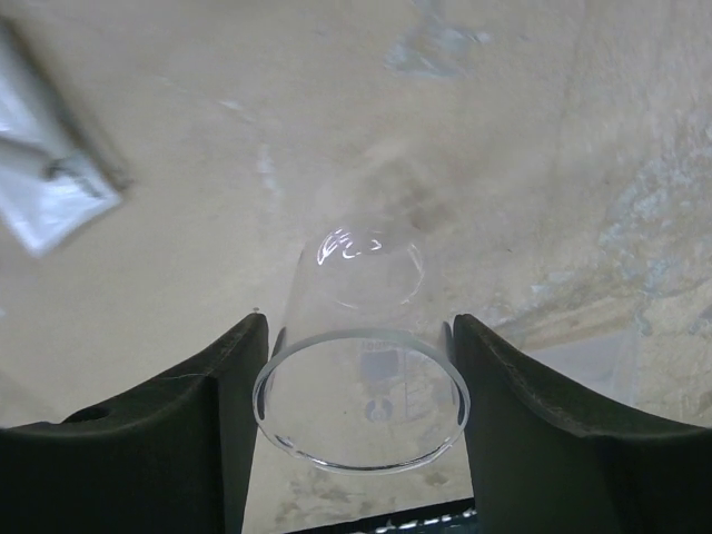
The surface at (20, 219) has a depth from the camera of 0.234 metres.
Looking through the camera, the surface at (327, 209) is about 0.213 metres away.
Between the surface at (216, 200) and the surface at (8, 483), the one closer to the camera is the surface at (8, 483).
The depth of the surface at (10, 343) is 0.284 metres.
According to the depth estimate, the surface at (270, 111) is 0.195 metres from the camera.
